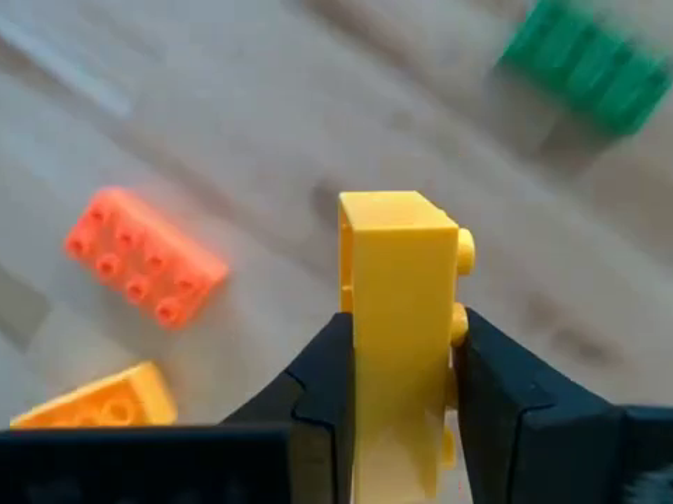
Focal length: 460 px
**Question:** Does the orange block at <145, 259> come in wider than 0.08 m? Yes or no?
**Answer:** No.

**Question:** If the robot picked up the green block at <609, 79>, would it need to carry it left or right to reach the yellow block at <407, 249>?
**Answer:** Left.

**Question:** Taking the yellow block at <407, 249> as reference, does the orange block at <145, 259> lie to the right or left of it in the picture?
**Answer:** Left.

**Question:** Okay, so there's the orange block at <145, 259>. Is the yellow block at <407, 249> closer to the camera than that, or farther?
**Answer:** Closer.

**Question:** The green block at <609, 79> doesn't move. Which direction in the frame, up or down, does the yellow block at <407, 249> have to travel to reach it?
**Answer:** Up.

